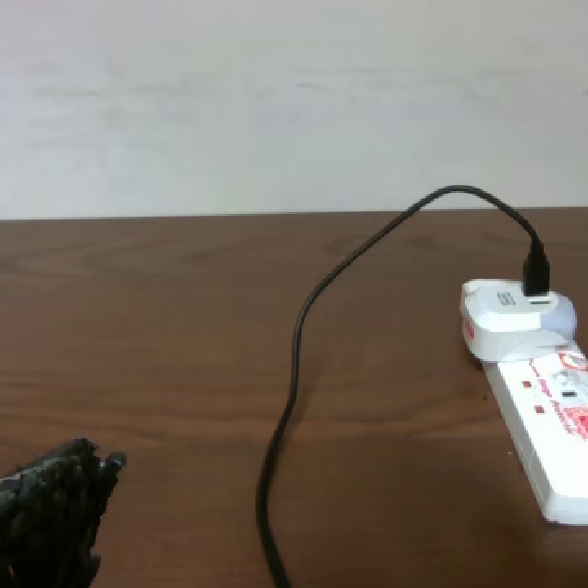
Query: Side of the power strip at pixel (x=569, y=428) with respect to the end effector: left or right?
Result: right
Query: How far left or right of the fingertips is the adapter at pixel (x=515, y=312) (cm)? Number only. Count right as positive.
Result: +10
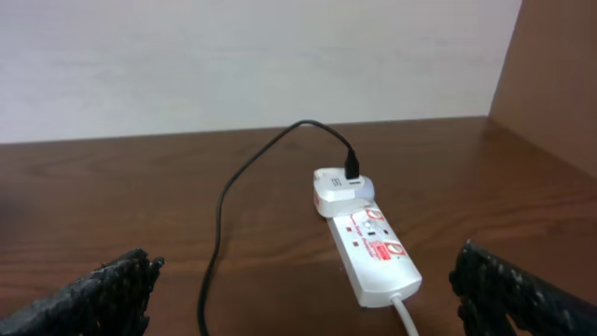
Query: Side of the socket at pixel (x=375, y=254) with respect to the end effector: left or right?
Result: right
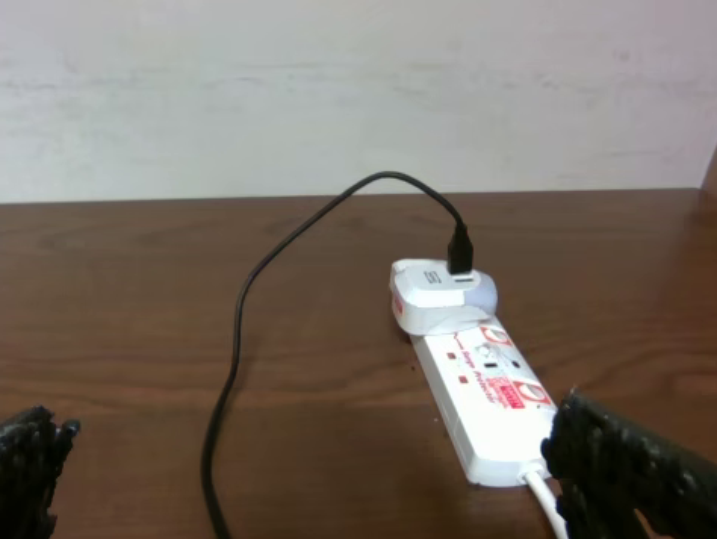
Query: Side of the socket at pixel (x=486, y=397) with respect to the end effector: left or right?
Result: right
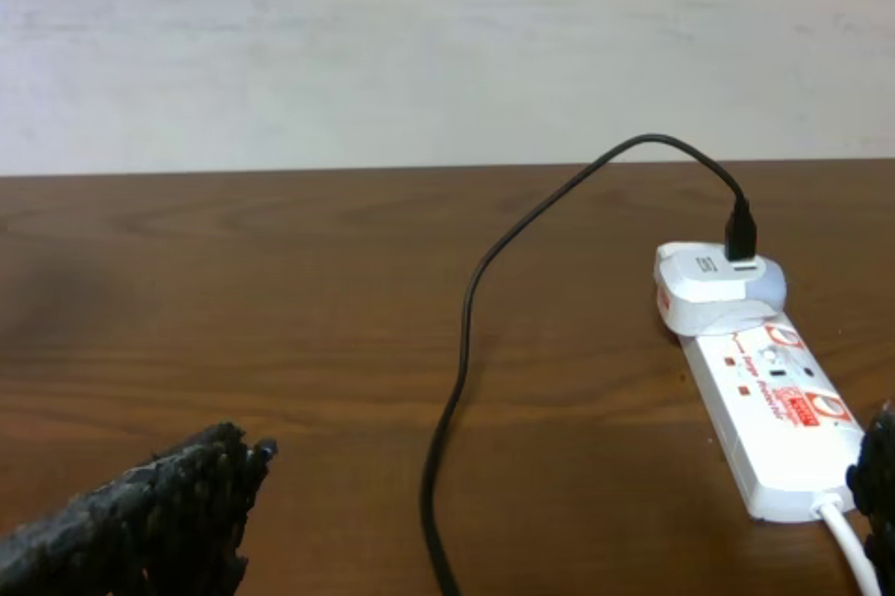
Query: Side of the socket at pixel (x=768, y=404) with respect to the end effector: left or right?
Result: right
